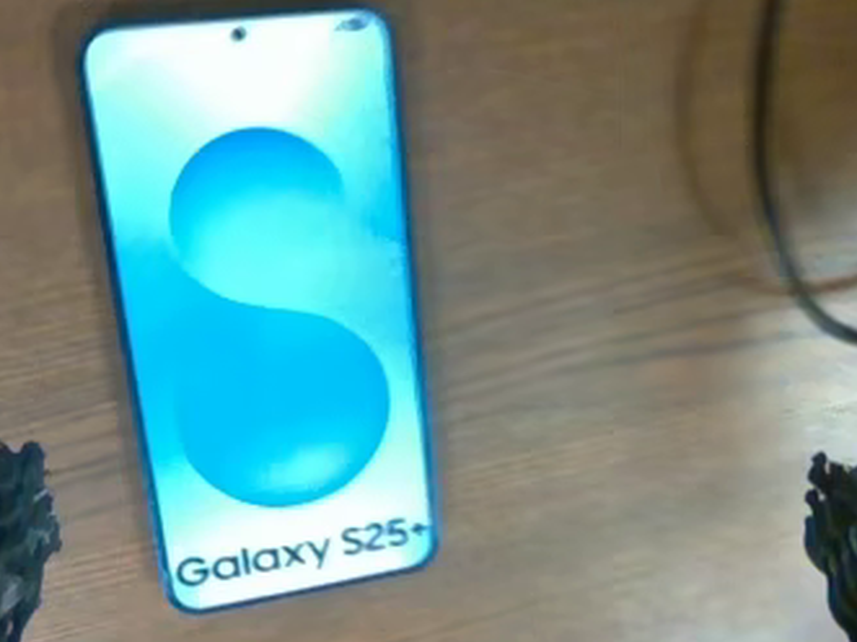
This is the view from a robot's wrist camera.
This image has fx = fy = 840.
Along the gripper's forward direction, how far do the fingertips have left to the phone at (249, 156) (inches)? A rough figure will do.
5 in forward.

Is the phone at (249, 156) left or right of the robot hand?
Left, no doubt.

